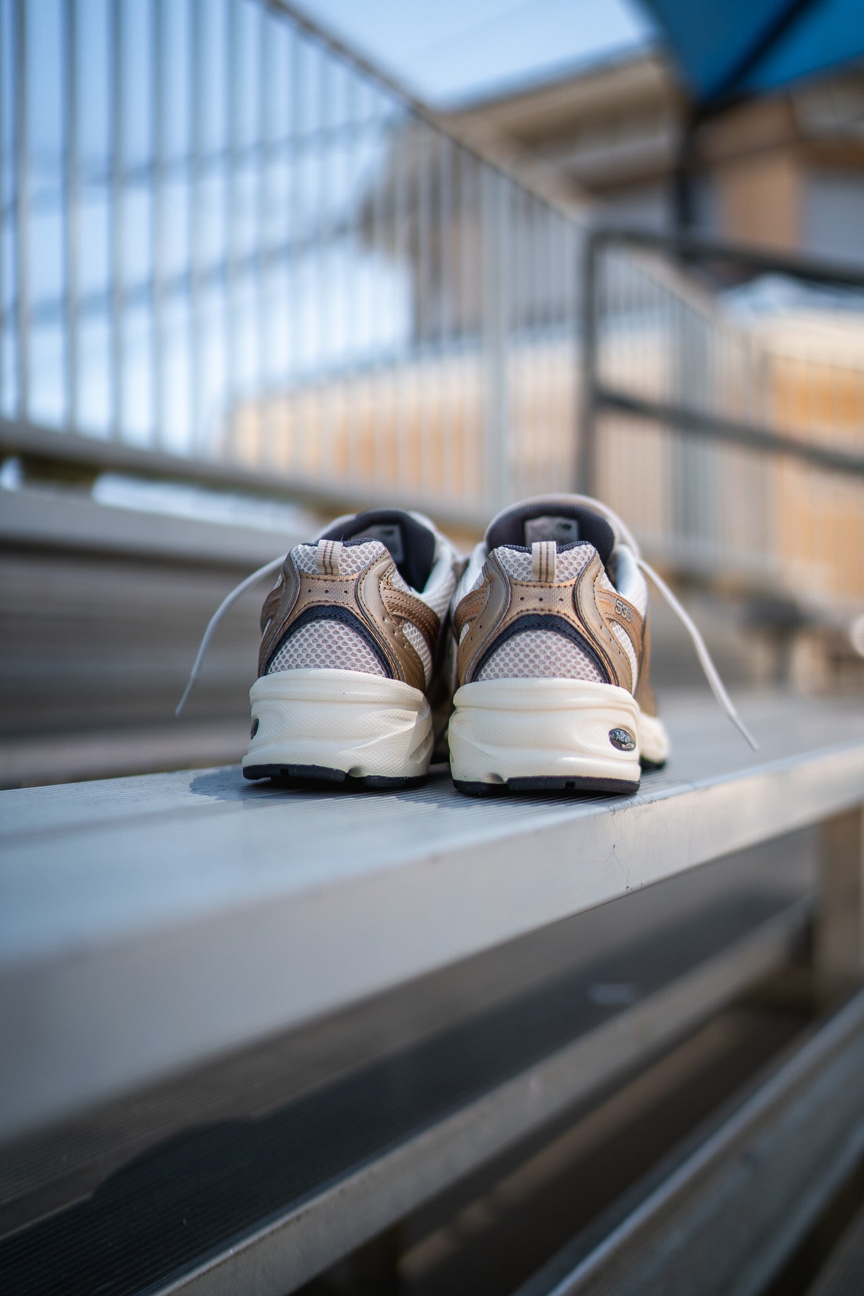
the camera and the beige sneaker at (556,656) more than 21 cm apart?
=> yes
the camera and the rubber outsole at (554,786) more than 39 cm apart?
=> yes
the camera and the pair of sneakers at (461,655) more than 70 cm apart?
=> no
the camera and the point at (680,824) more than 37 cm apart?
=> yes
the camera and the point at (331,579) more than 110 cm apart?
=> no
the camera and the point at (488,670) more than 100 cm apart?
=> no
